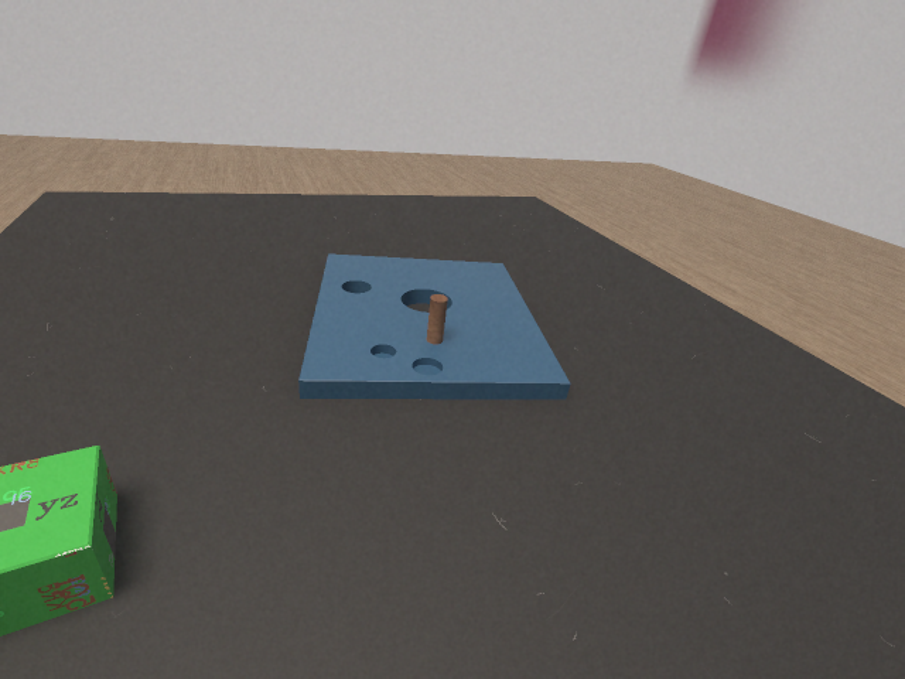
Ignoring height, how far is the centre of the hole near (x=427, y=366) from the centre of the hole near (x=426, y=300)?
8.9 centimeters.
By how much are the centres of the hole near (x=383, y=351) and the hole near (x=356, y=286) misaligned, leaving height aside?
9.3 centimeters.
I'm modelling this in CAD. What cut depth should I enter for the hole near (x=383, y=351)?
0.7 centimeters.
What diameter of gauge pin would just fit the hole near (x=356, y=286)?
2.3 centimeters.
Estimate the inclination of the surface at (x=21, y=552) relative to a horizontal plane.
0 deg.
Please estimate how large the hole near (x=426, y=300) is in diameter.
3.9 centimeters.
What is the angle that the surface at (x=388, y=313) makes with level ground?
0 deg.
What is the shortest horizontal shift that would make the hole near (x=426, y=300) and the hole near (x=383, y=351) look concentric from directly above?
8.0 centimeters.
